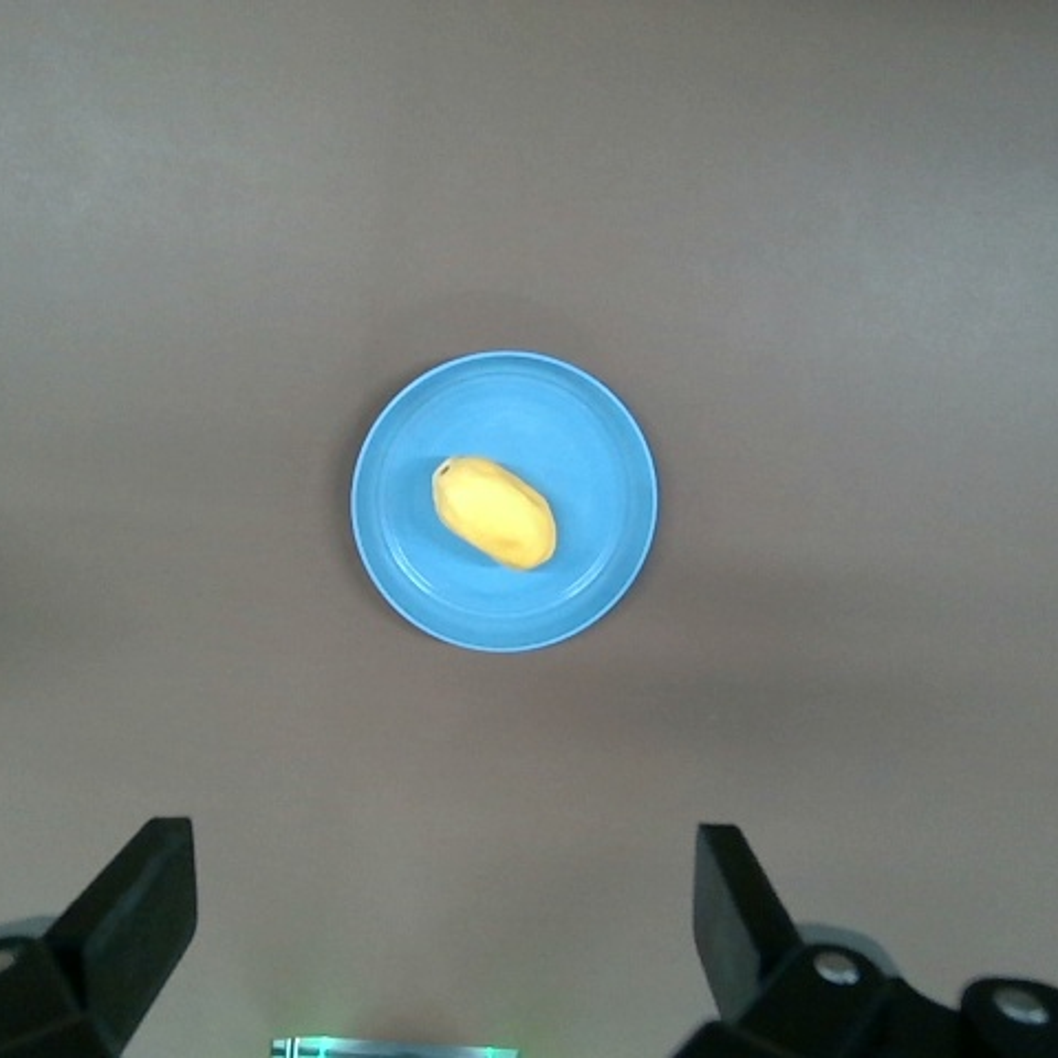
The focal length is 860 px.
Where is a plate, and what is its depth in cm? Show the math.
Location: (519, 408)
Opposite edges: (397, 608), (612, 393)
Span in the image = sqrt((612 - 397)^2 + (608 - 393)^2) = 304 px
Real span: about 20.0 cm
Distance = focal length * real span / span in the image = 860 * 20.0 / 304 = 56.6 cm
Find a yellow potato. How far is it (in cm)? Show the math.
Location: (486, 501)
Opposite edges: (434, 471), (554, 550)
Span in the image = sqrt((554 - 434)^2 + (550 - 471)^2) = 144 px
Real span: about 8.9 cm
Distance = focal length * real span / span in the image = 860 * 8.9 / 144 = 53.2 cm
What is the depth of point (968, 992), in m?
0.100
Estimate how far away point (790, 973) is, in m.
0.105
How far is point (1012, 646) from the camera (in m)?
0.622
